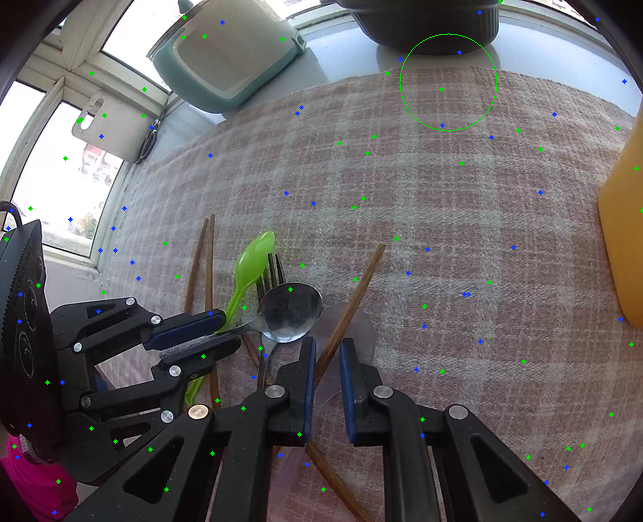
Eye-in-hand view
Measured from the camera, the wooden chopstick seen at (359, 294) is 13 centimeters away.
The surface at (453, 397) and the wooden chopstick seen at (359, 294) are 7 centimeters apart.
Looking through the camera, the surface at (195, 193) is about 24 centimeters away.
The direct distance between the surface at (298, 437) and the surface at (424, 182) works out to 14 centimeters.
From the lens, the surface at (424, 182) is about 13 centimeters away.
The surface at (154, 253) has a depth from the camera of 26 centimeters.
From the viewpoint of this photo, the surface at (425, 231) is 12 centimeters away.
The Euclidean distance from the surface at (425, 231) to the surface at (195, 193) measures 24 centimeters.
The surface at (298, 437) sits 7 centimeters from the camera.
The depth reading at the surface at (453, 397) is 10 centimeters.
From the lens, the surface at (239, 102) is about 23 centimeters away.
